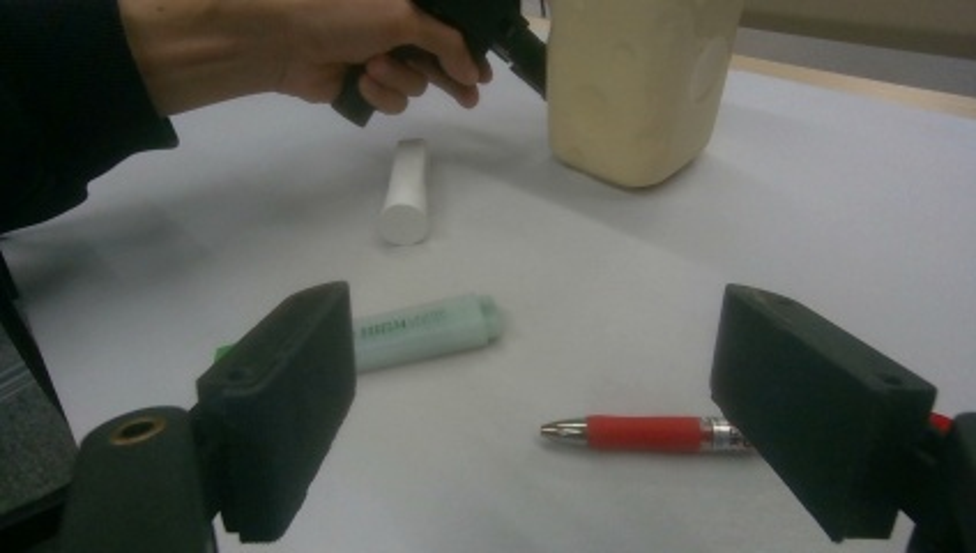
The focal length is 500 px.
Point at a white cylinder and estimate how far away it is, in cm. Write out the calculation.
Location: (403, 208)
Opposite edges: (387, 192), (424, 192)
Span in the image = 424 - 387 = 37 px
Actual span ≈ 2.0 cm
Depth = focal length × actual span / span in the image = 500 × 2.0 / 37 = 27.0 cm
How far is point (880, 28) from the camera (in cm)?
134.3
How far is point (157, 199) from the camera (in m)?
0.334
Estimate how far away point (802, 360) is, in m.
0.076
